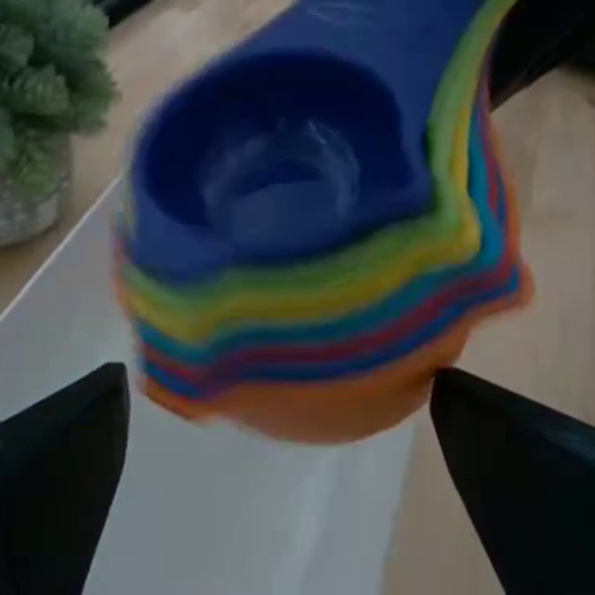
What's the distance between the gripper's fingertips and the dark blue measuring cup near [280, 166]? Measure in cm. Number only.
4.6
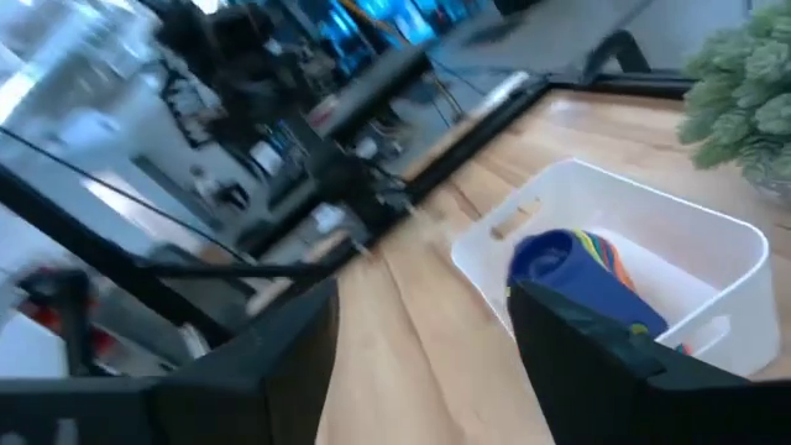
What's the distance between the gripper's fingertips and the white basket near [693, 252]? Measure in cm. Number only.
24.3
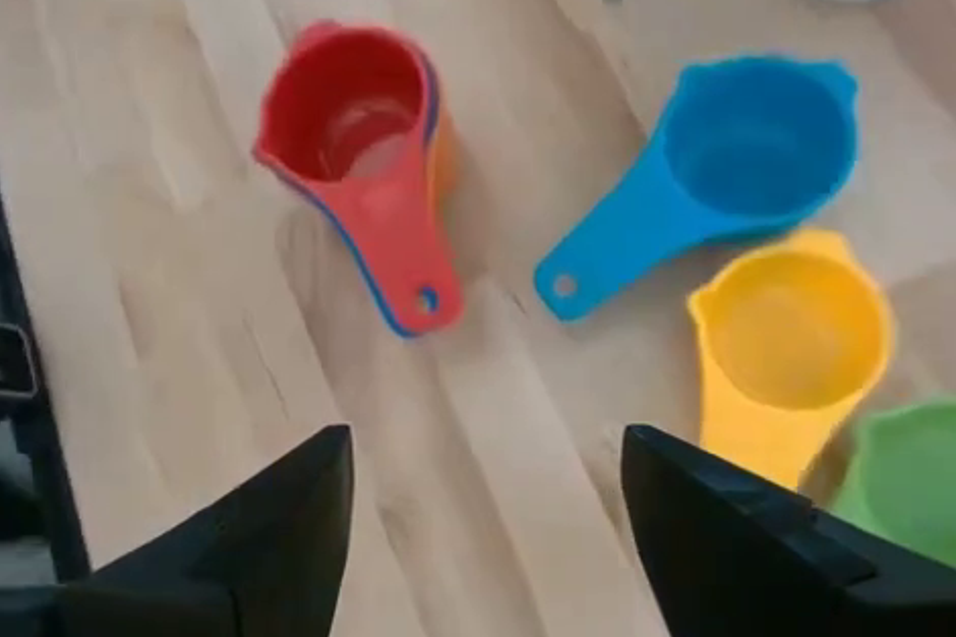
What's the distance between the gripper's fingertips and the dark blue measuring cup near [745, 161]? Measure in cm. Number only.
23.4
